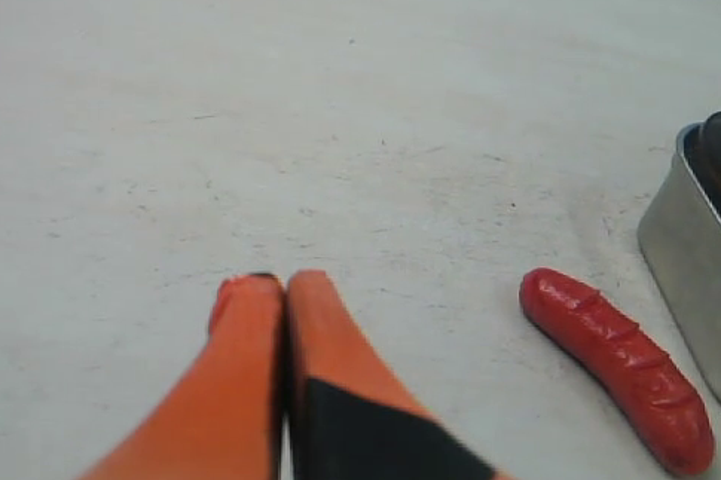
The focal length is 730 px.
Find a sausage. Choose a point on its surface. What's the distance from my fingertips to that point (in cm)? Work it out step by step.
Where the fingertips would meet: pixel (286, 329), depth ≈ 12.0 cm
Sausage: pixel (662, 406), depth ≈ 28.3 cm
Ahead = object depth − fingertip depth = 28.3 − 12.0 = 16.3 cm
Right of the fingertips ≈ 14.6 cm
Down from the fingertips ≈ 7.3 cm
Total distance = √(ahead² + right² + down²) = √(16.3² + 14.6² + 7.3²) = 23.1 cm
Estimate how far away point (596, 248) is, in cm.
37.8
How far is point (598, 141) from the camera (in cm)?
45.0
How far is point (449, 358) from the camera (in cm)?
30.8
